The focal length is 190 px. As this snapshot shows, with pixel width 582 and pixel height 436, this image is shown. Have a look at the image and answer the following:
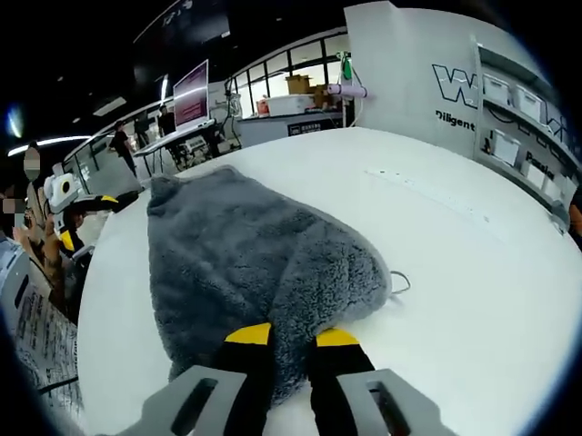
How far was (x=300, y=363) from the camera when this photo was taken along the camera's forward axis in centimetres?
8.0

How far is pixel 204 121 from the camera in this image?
1.721 feet

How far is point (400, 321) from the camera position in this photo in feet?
0.409

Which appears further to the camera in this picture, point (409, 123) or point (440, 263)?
point (409, 123)

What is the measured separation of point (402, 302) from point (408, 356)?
0.050 metres

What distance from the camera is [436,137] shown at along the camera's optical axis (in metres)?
1.559

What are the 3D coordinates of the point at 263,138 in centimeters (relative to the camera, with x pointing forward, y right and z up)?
(223.9, -37.0, 124.3)

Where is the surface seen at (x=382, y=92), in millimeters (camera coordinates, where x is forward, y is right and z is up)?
(1653, 1099, 1732)

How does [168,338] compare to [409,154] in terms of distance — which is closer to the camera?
[168,338]

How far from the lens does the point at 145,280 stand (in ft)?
0.604

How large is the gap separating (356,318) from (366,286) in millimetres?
21

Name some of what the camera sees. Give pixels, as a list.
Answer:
- towel [251, 272]

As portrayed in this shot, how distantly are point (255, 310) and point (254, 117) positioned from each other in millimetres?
2720

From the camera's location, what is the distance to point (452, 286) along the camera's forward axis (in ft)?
0.442

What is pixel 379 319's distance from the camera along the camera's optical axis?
130 millimetres

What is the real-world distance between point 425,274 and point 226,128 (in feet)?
16.281

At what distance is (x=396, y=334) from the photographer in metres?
0.117

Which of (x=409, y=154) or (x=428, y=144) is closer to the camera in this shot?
(x=409, y=154)
